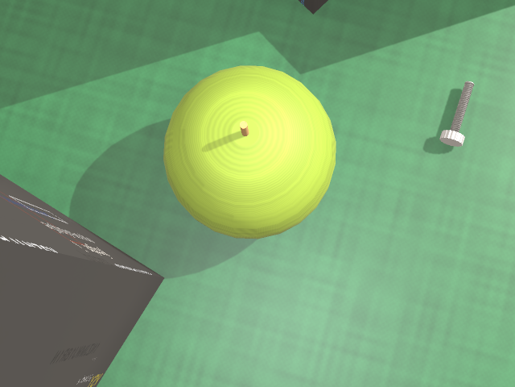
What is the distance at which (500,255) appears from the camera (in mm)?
276

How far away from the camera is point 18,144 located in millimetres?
292

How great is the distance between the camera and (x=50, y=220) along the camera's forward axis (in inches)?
8.50

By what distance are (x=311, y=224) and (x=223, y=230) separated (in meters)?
0.05

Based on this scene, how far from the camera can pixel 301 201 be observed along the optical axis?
23.7cm

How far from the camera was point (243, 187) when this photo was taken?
0.23m

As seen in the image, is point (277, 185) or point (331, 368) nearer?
point (277, 185)

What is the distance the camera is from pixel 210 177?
0.752 feet

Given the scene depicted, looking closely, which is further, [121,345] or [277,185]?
[121,345]

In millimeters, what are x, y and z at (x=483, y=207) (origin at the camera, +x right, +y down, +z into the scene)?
(94, 6, 279)

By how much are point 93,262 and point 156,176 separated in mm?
114

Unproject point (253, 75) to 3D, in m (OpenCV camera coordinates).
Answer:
(-0.001, -0.042, 0.238)

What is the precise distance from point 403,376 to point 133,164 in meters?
0.14

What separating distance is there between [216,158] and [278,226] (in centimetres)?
3.5

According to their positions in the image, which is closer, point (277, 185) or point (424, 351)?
point (277, 185)

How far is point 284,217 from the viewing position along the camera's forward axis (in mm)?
238

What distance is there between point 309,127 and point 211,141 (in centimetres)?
3.5

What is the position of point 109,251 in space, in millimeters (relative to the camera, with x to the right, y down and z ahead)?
(-52, 21, 238)

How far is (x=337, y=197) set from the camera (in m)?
0.28

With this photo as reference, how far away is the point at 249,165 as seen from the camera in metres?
0.23

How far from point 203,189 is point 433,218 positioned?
0.10 m
